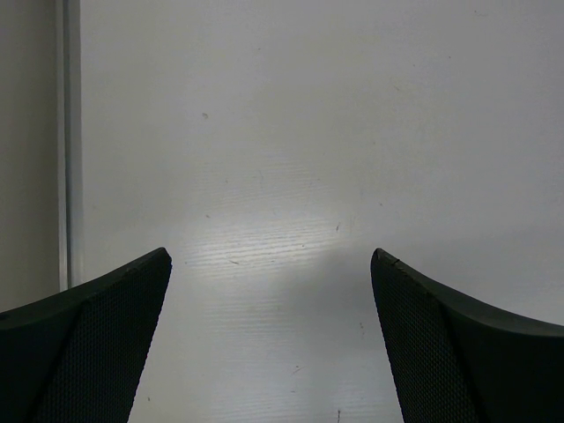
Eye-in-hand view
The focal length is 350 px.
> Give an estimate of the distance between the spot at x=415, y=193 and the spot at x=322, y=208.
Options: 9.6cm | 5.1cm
9.6cm
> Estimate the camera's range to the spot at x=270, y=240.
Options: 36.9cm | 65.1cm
36.9cm
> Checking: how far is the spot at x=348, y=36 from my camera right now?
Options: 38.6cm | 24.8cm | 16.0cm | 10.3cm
38.6cm
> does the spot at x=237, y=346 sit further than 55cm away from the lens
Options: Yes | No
No
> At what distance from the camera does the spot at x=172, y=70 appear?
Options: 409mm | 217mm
409mm
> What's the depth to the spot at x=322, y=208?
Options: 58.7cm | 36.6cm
36.6cm
